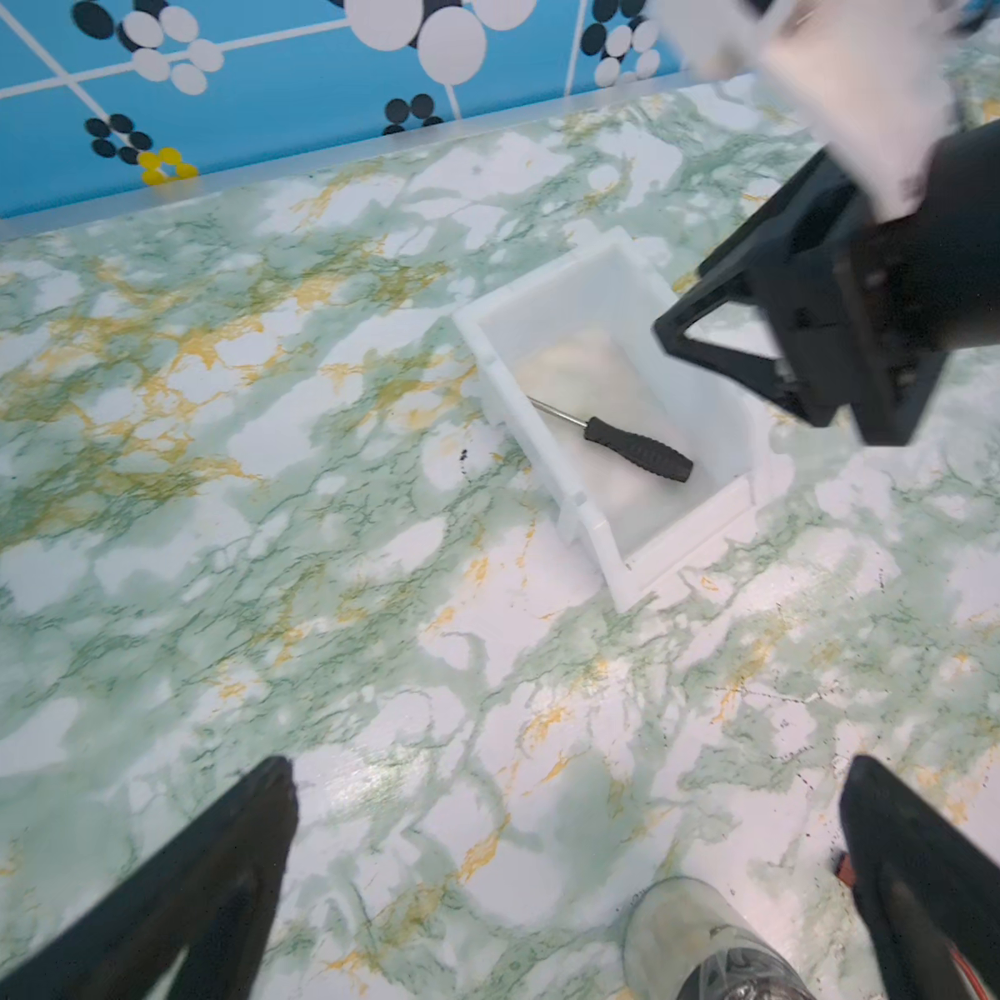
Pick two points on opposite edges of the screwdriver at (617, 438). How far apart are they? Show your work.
Actual size: about 10.8 cm
Edge pixels: (545, 402), (690, 474)
Apparent size = sqrt((690 - 545)^2 + (474 - 402)^2) = 162 px
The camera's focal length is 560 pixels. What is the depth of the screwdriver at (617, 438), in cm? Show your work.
Depth = focal length * actual size / apparent size = 560 * 10.8 / 162 = 37.3 cm
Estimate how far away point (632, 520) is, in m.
0.366
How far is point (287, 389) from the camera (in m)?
0.375
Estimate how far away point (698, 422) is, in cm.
36.2
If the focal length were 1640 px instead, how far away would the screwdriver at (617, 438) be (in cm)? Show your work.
Depth = focal length * actual size / apparent size = 1640 * 10.8 / 162 = 109.3 cm
